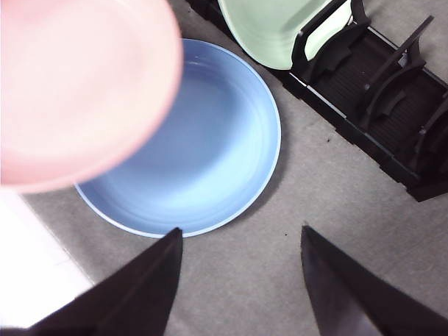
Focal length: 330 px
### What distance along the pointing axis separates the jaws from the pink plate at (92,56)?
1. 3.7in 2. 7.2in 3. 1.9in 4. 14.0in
2

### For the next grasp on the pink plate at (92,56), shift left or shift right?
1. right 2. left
2

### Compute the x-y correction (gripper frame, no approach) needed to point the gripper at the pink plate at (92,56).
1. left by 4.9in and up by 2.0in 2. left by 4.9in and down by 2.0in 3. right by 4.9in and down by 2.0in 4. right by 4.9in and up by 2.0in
1

